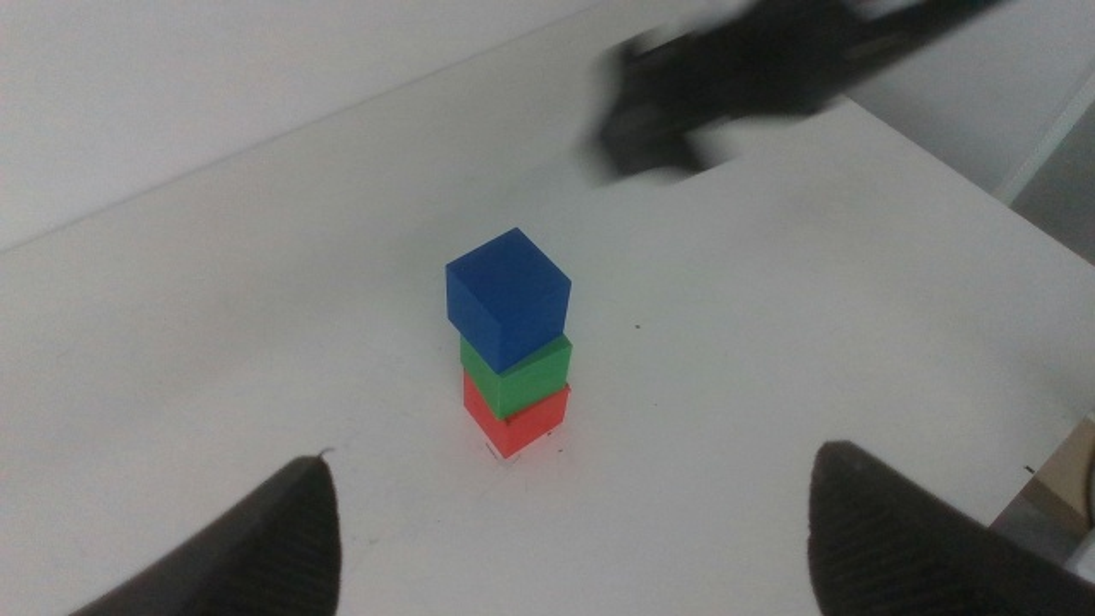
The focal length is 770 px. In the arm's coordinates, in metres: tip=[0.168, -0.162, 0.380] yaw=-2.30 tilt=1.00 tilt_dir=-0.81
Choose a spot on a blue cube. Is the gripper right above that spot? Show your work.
Blue cube: at (507, 298)
Where the gripper would land: below the image
Error right in the image ≈ 0.002 m
Error up in the image ≈ 0.207 m
Image right, in the arm's axes = (cos(yaw), sin(yaw)) = (cos(-2.30), sin(-2.30)) = (-0.666, -0.746)
Image up, in the arm's axes = (-sin(yaw), cos(yaw)) = (0.746, -0.666)
Move = error right * image right + error up * image up = 0.002 * (-0.666, -0.746) + 0.207 * (0.746, -0.666) = (0.153, -0.139) m
New position = tip + move = (0.168, -0.162) + (0.153, -0.139) = (0.321, -0.301) m
Distance to move = sqrt(0.153^2 + (-0.139)^2) = 0.207 m
Lined up (within 0.02 m)? 0.207 >= 0.02, so no
